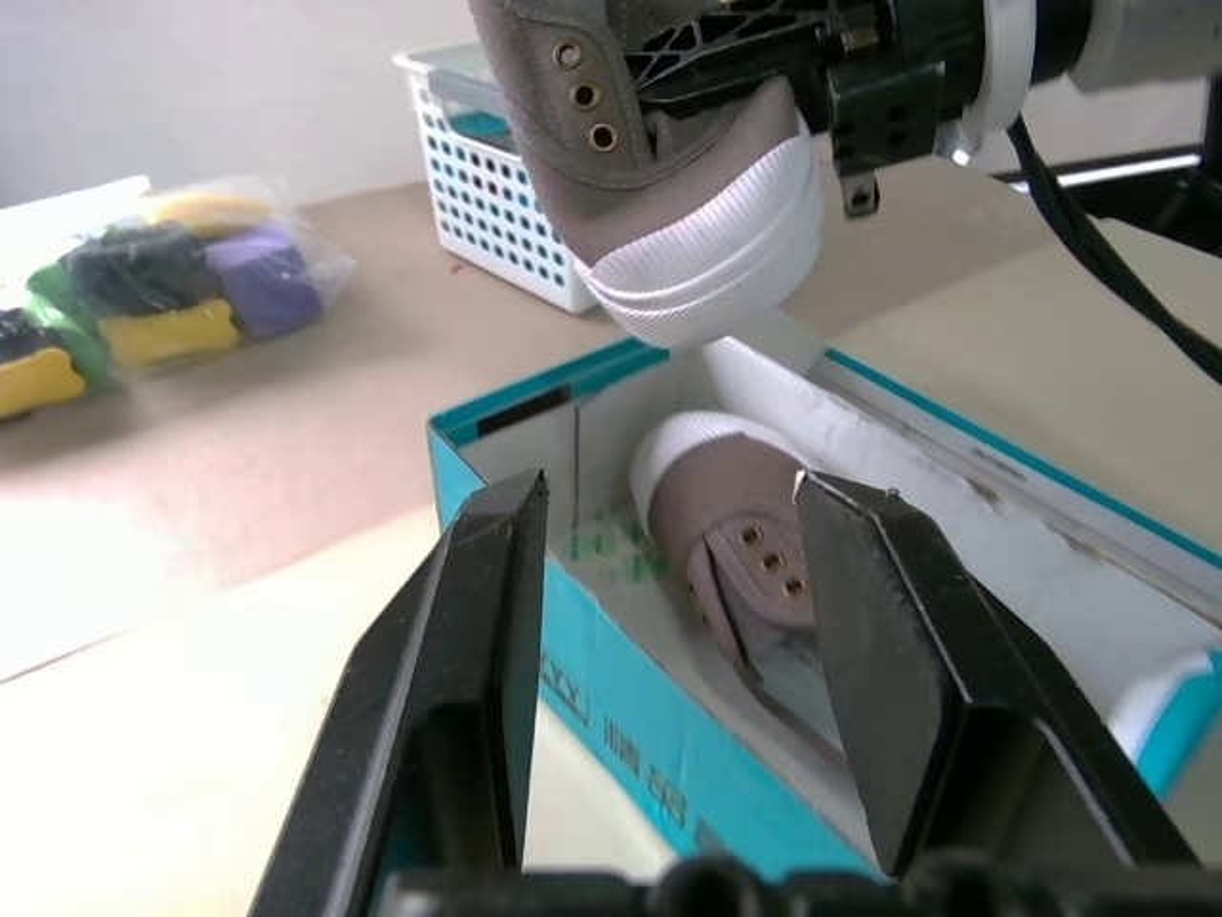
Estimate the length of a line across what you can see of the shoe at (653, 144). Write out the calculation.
Real size ≈ 6.0 cm
Opposite edges: (536, 193), (789, 89)
Apparent size = √((789 - 536)² + (193 - 89)²) = 274 px
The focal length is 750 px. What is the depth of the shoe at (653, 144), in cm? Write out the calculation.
Depth = focal length · real size / apparent size = 750 · 6.0 / 274 = 16.4 cm
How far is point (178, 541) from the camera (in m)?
0.318
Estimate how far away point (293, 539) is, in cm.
31.8
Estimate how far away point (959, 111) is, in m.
0.169
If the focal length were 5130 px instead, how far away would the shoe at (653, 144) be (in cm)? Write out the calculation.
Depth = focal length · real size / apparent size = 5130 · 6.0 / 274 = 112.3 cm
